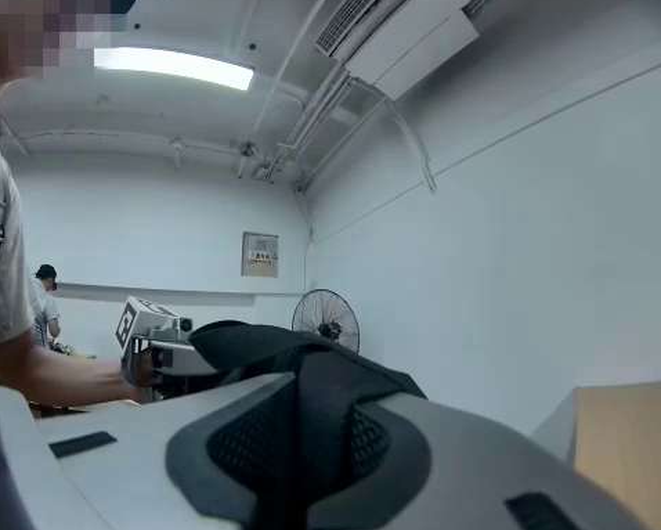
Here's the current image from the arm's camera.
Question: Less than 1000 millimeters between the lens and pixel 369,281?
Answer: No

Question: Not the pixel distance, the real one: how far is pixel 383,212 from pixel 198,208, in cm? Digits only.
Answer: 207.7

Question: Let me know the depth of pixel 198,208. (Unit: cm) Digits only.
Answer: 216.6

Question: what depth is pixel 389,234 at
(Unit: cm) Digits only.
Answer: 176.8

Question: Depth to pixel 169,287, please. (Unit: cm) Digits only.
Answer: 184.1

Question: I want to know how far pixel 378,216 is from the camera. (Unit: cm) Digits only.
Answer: 188.9

